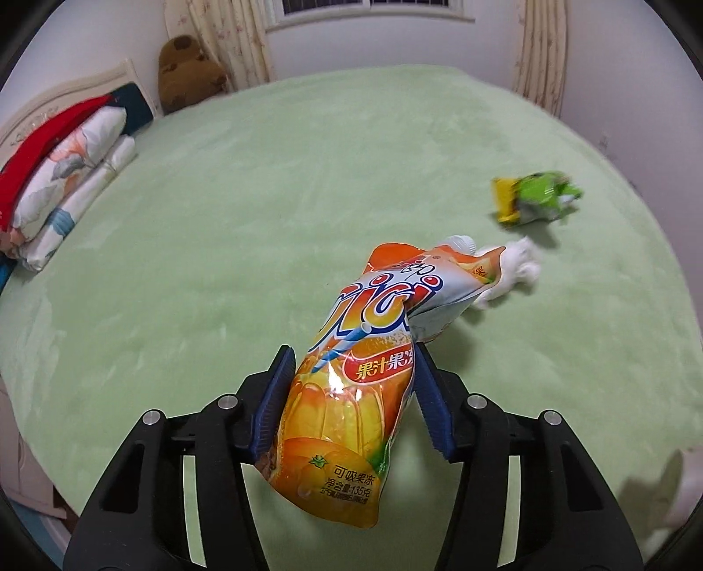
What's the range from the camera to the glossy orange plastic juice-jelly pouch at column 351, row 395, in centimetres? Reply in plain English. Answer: The glossy orange plastic juice-jelly pouch at column 351, row 395 sits 8.3 centimetres from the camera.
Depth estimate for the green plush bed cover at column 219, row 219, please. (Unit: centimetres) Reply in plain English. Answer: In camera coordinates, the green plush bed cover at column 219, row 219 has a depth of 29.3 centimetres.
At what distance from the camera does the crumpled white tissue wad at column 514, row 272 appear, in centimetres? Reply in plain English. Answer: Looking through the camera, the crumpled white tissue wad at column 514, row 272 is about 16.9 centimetres away.
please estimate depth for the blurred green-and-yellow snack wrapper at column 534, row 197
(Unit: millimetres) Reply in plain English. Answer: Measured from the camera, the blurred green-and-yellow snack wrapper at column 534, row 197 is 193 millimetres away.
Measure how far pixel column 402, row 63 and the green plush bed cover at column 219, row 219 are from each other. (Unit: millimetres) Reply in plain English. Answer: Going straight from pixel column 402, row 63 to the green plush bed cover at column 219, row 219 covers 2033 millimetres.
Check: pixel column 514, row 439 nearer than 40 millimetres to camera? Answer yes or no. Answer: No
